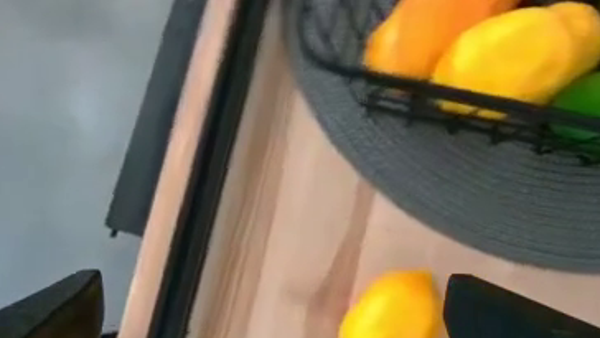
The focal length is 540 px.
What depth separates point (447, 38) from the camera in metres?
0.30

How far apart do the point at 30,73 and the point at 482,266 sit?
4.344 feet

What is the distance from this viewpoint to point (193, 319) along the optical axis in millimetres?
339

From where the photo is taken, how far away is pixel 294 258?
1.118 feet

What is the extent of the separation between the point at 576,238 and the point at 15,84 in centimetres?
137.5

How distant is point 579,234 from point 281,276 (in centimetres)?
17.6

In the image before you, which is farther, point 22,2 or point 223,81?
point 22,2

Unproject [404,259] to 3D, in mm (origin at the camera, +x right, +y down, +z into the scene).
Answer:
(63, 56, 334)

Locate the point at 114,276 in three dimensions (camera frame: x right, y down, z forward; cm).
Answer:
(-43.7, 25.2, 120.4)

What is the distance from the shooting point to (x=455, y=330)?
0.11 m

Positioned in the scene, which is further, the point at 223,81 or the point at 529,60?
the point at 223,81

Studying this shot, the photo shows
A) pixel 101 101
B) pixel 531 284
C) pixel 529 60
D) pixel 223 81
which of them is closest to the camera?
pixel 529 60

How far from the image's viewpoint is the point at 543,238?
327mm

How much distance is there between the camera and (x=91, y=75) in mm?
1307

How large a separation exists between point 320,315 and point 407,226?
77 millimetres

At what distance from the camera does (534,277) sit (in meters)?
0.32

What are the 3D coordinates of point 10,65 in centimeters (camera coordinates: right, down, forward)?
(-76.3, -27.6, 134.6)

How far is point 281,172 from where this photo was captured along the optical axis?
353 mm

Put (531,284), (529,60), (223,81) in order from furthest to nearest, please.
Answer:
(223,81)
(531,284)
(529,60)

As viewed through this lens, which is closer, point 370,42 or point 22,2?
point 370,42

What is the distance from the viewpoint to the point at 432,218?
1.102 ft

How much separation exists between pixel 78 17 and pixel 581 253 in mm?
1330

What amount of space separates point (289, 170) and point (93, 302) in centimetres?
26.3
